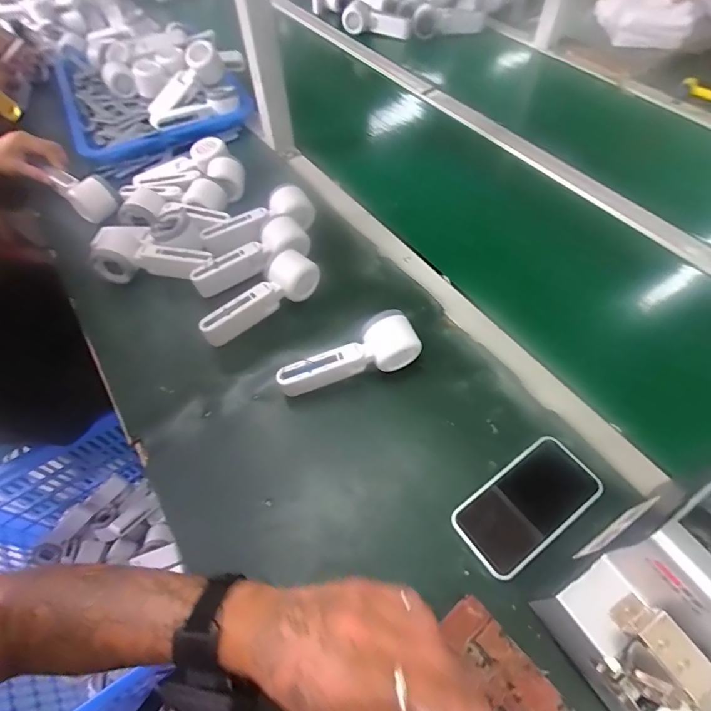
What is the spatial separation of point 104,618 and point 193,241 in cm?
46.7

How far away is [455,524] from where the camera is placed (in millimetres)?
424

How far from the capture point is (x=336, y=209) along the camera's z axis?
64.9 cm

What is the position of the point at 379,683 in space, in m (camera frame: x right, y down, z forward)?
(0.015, 0.198, 0.260)

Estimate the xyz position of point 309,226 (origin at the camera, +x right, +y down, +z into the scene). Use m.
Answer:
(-0.070, -0.196, 0.654)

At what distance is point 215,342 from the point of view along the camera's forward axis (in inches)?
21.61

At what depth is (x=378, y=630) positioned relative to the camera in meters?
0.278

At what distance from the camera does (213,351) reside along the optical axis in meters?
0.565

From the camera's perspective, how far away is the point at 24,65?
0.830 m

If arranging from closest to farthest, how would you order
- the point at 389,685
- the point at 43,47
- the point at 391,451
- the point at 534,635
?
the point at 389,685 < the point at 534,635 < the point at 391,451 < the point at 43,47

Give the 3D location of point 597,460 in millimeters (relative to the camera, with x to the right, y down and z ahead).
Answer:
(251, 109, 445)

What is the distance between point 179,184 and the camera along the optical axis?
0.670 metres

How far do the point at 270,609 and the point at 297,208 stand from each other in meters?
0.517

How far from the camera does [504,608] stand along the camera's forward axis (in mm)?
388

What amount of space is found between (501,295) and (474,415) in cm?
114.2

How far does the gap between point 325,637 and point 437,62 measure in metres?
1.278

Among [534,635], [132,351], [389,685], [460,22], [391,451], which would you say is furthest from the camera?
[460,22]

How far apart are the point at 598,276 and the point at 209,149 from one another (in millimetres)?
1235

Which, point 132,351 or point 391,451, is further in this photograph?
point 132,351

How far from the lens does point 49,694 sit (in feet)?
2.509

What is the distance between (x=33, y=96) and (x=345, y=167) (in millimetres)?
1065

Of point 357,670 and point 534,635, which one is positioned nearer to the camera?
point 357,670

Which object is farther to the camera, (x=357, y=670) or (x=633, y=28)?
(x=633, y=28)
